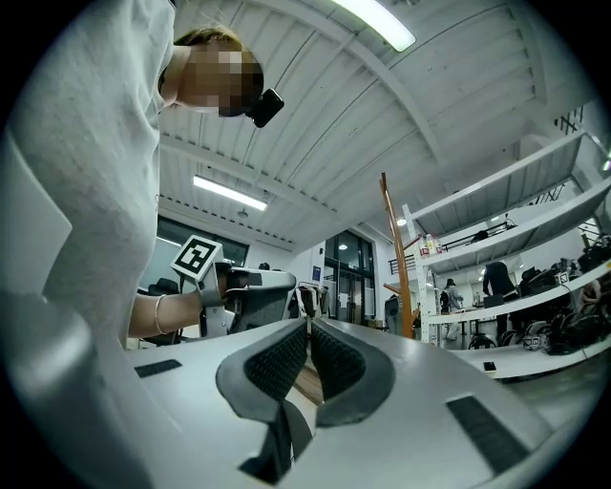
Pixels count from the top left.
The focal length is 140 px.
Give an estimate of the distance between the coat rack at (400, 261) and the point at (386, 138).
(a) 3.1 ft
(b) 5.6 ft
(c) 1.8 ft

b

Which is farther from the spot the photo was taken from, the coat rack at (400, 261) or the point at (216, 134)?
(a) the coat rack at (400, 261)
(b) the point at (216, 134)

b

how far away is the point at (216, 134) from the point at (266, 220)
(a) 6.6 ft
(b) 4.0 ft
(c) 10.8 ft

a

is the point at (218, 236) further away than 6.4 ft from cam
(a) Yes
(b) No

a

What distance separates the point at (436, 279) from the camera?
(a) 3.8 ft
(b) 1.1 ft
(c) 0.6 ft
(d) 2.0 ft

a

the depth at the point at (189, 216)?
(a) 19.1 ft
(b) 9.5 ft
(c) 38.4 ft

b

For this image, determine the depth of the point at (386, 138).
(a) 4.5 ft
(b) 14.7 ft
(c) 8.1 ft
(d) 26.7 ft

a

